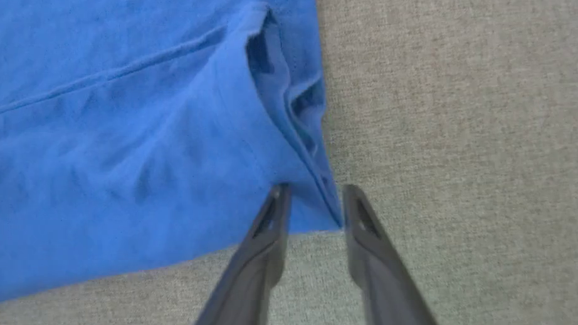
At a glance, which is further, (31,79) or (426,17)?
(31,79)

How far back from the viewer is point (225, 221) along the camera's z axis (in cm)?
12.8

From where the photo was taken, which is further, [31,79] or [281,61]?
[31,79]

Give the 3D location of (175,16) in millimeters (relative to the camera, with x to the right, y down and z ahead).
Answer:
(-53, -69, 147)

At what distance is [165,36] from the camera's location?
0.475 feet

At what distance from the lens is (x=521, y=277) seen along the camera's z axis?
0.123 meters

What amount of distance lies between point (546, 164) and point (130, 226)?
18.3 centimetres

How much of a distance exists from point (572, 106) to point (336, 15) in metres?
0.114

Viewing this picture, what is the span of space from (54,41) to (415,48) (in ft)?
0.572

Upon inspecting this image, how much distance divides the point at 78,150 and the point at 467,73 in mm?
174

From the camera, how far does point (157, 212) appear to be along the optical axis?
0.441ft

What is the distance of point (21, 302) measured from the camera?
157mm

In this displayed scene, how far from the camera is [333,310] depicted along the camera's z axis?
13.4cm

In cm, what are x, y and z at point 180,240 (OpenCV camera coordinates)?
(-4.5, 3.3, 13.5)

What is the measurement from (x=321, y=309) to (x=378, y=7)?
13.9cm

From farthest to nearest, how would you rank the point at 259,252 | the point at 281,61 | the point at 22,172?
1. the point at 22,172
2. the point at 281,61
3. the point at 259,252

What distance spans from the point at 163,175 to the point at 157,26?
73mm

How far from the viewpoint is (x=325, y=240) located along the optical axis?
0.443 ft

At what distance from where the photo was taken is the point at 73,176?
0.453ft

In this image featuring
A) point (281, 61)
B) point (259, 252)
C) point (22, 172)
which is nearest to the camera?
point (259, 252)

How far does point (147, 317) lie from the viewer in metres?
0.148

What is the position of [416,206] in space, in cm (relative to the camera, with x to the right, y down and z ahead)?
(5.5, 1.9, 13.0)

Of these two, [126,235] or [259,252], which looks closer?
[259,252]
